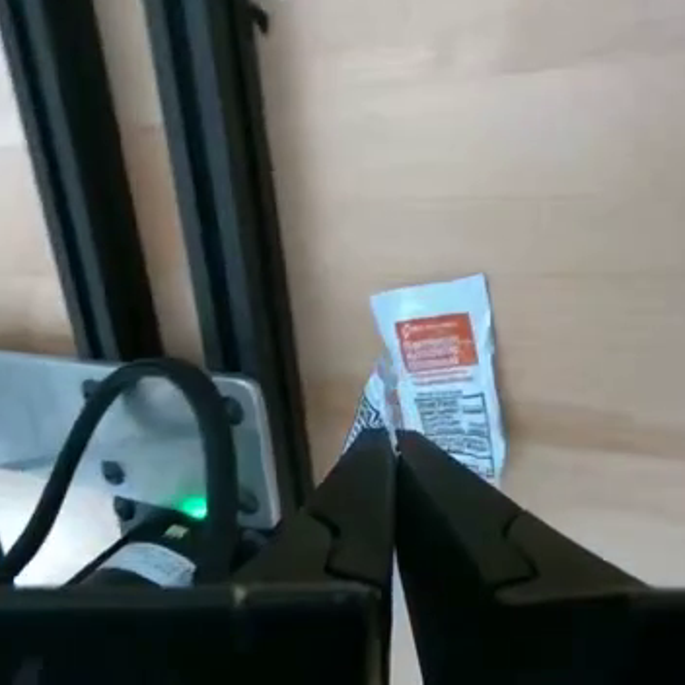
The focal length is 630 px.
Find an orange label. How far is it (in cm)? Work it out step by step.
Position in the image: (436, 337)
Edges: (401, 348), (474, 337)
Span in pixels = √((474 − 401)² + (348 − 337)²) = 74 px
True span ≈ 2.0 cm
Distance from the camera = focal length × true span ÷ span in pixels = 630 × 2.0 ÷ 74 = 17.0 cm
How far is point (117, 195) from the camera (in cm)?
19.4
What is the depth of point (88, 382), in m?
0.20
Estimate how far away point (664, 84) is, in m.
0.13
